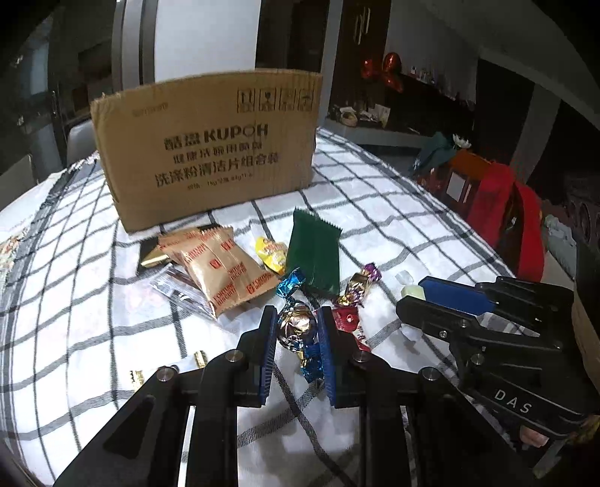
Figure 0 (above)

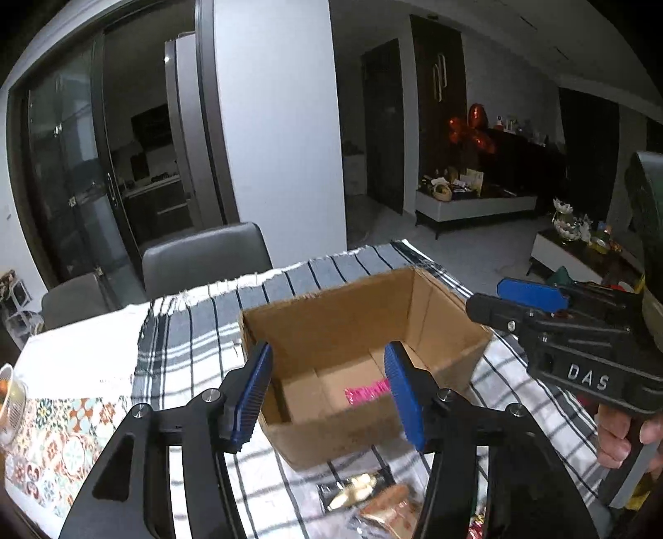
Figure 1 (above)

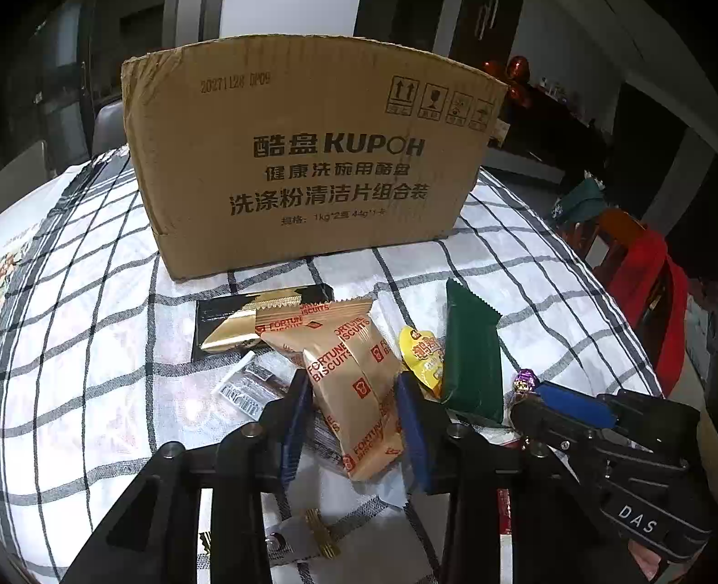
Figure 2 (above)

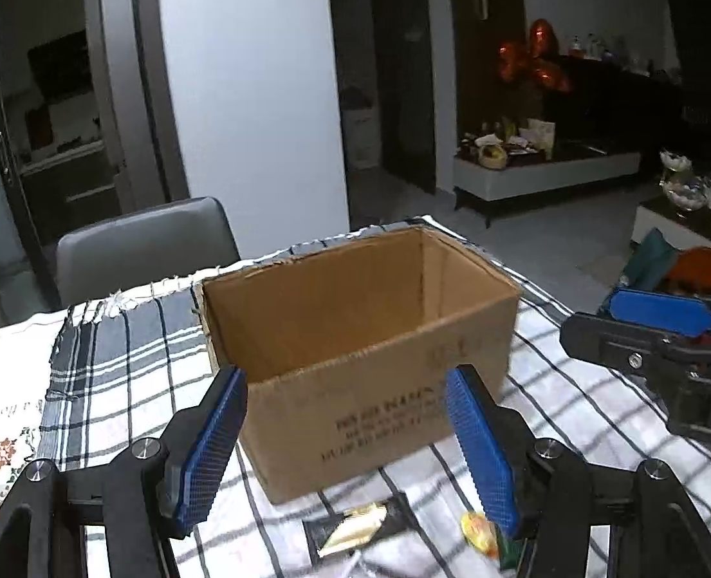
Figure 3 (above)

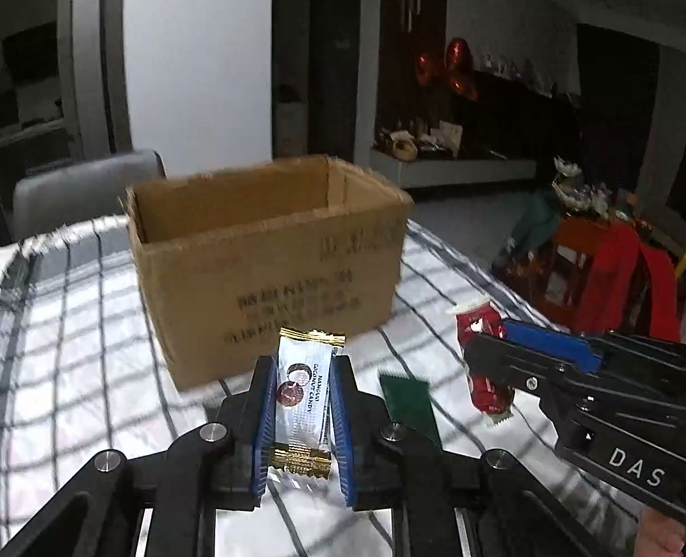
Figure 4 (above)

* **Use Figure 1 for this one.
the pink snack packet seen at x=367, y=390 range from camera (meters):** 0.325
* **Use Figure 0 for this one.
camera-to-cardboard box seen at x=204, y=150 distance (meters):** 0.192
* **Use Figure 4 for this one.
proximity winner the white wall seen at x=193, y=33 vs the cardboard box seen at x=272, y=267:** cardboard box
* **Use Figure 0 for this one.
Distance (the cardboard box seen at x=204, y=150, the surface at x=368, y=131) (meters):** 2.448
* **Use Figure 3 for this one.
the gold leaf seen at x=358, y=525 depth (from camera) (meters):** 0.273
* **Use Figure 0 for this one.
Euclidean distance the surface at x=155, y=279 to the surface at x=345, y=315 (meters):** 0.149
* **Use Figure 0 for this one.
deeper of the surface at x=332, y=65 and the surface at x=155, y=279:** surface at x=332, y=65
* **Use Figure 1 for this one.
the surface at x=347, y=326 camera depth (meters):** 0.335
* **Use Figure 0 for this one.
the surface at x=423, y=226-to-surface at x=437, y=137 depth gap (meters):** 0.169
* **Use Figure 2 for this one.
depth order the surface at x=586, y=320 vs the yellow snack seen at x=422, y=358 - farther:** surface at x=586, y=320
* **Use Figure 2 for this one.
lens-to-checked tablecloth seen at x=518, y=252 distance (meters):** 0.262
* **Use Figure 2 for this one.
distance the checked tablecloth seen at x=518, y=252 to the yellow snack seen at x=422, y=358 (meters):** 0.198
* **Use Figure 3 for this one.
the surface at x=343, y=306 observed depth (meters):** 0.403
